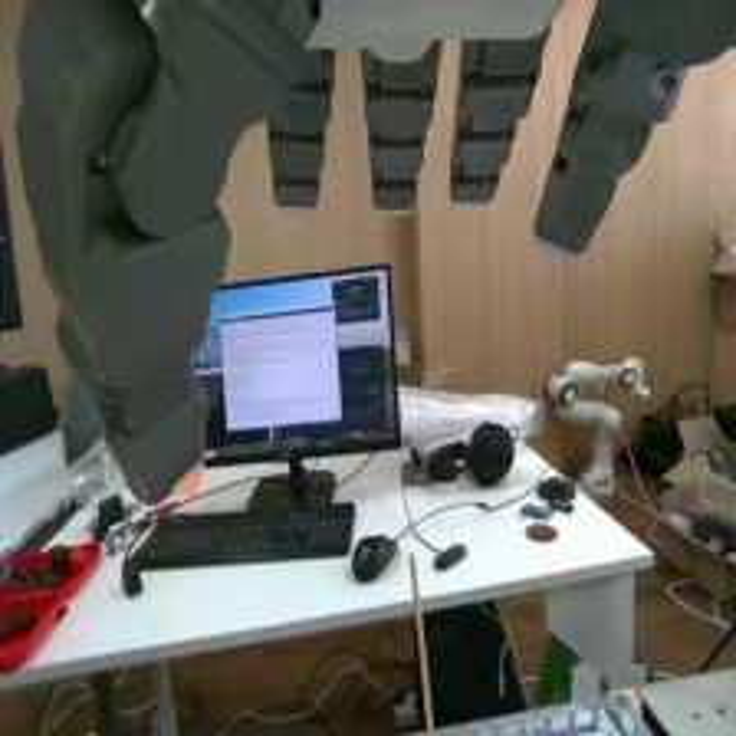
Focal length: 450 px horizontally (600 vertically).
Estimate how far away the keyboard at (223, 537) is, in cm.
94.3
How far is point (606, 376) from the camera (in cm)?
262.6
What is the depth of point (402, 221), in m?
2.804
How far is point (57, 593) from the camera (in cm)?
79.2
